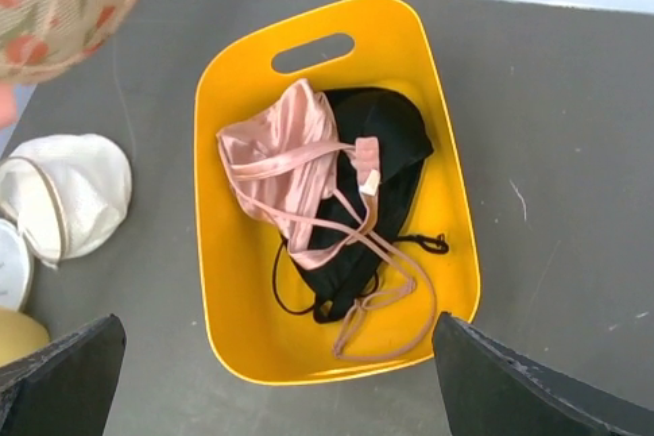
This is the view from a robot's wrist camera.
in the photo, which way should the gripper shift sideways to get out of the way of the yellow basket located at column 271, row 346?
right
where is the pink strappy garment located at column 278, row 155 relative to the yellow basket located at column 271, row 346 in camera left/right, up/down, forward/back terms? In millimetres, please. A rough figure will do. Positive means right and up and forward.
[7, 170, -25]
